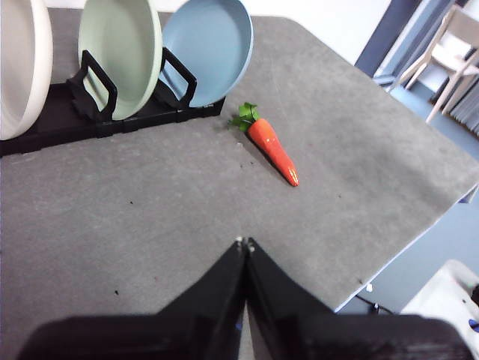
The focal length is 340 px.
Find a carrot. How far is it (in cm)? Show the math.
Position in the image: (260, 130)
Edge pixels: (239, 111), (294, 165)
Size in pixels = √((294 − 239)² + (165 − 111)²) = 77 px
True size ≈ 14.6 cm
Depth = focal length × true size / size in pixels = 340 × 14.6 / 77 = 64.5 cm
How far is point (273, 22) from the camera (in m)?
1.083
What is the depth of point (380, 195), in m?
0.645
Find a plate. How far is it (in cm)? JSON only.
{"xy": [120, 30], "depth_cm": 50.4}
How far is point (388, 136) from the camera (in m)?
0.816
